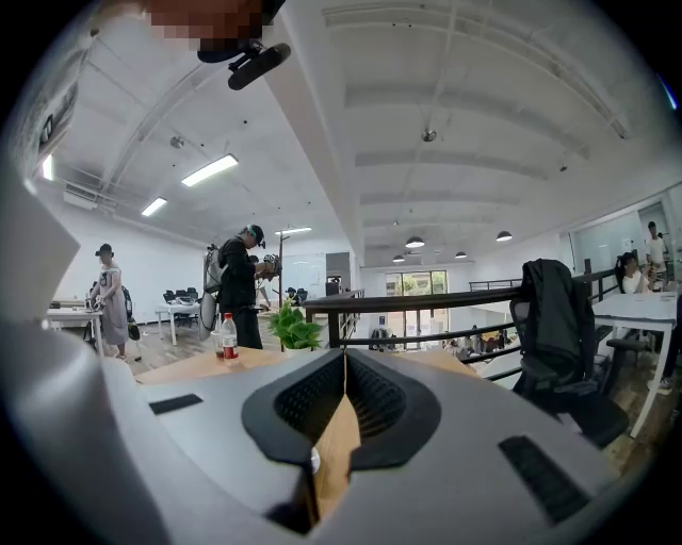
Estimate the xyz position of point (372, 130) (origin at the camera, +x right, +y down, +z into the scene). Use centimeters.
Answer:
(46.0, -231.4, 213.9)

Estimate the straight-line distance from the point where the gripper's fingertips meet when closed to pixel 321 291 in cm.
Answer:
545.4

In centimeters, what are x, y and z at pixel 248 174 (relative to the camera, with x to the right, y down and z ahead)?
(-210.7, -214.0, 294.2)

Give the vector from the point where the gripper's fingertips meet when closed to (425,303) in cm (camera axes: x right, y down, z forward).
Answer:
(42.6, 11.8, 66.7)

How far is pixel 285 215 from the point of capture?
506.3cm

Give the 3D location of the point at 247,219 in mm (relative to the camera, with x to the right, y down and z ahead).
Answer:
(-3409, -1806, 5062)

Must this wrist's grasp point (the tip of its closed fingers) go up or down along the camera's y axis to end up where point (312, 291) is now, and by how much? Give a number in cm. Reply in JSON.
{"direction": "down", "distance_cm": 64.6}

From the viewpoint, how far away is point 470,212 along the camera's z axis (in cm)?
440.0

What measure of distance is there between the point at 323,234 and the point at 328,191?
4.294 m

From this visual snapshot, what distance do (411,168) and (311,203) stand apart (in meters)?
2.872

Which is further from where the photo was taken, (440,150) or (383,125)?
(440,150)

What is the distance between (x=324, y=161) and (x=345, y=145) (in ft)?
5.747

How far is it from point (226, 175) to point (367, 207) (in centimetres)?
369.2

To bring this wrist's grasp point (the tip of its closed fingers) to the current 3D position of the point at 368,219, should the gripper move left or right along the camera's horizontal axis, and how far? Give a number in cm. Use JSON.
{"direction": "right", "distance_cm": 79.9}

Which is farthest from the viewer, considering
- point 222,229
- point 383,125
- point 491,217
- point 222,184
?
point 222,229

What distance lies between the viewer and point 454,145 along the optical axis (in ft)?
7.280

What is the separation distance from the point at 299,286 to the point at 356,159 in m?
4.270

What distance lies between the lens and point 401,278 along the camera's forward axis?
643.2 cm

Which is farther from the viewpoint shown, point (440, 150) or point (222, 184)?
point (222, 184)

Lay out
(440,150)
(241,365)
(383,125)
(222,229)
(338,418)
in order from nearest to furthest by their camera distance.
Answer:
(338,418) < (241,365) < (383,125) < (440,150) < (222,229)

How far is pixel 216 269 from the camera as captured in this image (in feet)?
3.851

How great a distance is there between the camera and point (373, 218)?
5136mm

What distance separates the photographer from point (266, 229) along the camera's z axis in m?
5.762

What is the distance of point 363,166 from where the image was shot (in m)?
3.019

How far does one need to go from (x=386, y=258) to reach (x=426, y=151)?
4.486 m

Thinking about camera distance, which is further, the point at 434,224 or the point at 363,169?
the point at 434,224

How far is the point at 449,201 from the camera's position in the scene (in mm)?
3919
